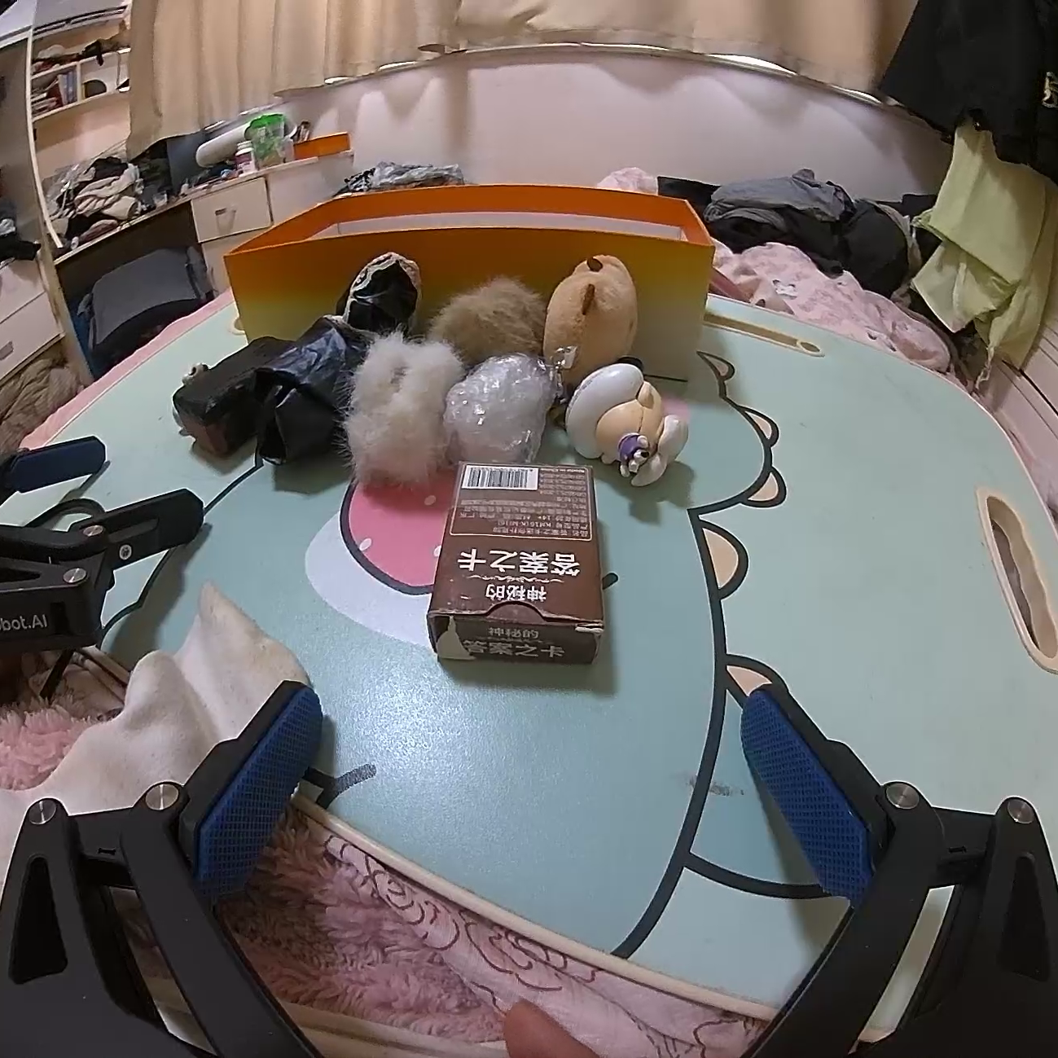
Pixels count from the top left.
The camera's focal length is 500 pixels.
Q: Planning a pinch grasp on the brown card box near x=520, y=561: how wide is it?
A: 3.8 cm.
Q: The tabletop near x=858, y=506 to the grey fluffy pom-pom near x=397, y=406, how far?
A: 16.8 cm.
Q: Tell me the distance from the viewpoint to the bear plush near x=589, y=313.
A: 14.7 cm.
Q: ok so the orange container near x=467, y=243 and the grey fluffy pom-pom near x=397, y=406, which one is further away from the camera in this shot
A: The orange container.
